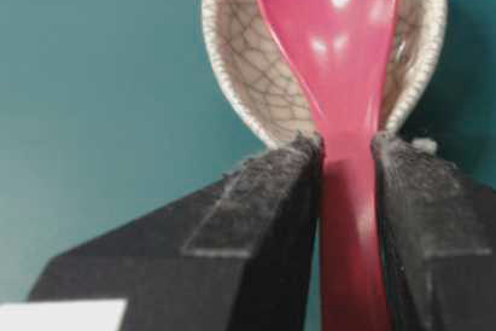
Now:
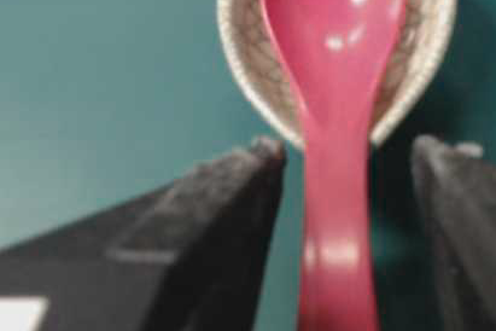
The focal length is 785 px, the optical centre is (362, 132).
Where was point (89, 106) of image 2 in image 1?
[69, 117]
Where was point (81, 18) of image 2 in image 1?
[59, 24]
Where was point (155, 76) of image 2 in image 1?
[136, 85]
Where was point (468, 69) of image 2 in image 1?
[458, 80]
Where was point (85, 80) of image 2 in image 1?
[64, 89]
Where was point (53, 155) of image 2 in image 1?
[31, 167]
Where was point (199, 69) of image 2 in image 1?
[183, 78]
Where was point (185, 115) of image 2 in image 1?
[168, 126]
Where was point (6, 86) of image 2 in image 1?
out of view
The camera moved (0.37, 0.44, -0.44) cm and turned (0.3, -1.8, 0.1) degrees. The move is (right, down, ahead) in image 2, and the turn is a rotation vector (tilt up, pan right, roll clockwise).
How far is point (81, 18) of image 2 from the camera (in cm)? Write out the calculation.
Same point in image 1: (59, 24)
Lens distortion: small
Without the rotation = (59, 24) rotated by (-0.3, 1.8, -0.1) degrees = (87, 30)
Disparity in y = 30 - 18 = 12 px
Pixels from centre = 30 - 132 = -102 px
Depth = (focal length * move down - pixels from centre * move ahead) / disparity = (785 * 0.44 - (-102) * (-0.44)) / 12 = (345.4 - 44.88) / 12 = 300.52 / 12 = 25.0 cm
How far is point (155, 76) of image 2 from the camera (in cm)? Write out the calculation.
Same point in image 1: (136, 85)
Lens distortion: small
Without the rotation = (136, 85) rotated by (-0.3, 1.8, -0.1) degrees = (162, 90)
Disparity in y = 90 - 76 = 14 px
Pixels from centre = 90 - 132 = -42 px
Depth = (focal length * move down - pixels from centre * move ahead) / disparity = (785 * 0.44 - (-42) * (-0.44)) / 14 = (345.4 - 18.48) / 14 = 326.92 / 14 = 23.4 cm
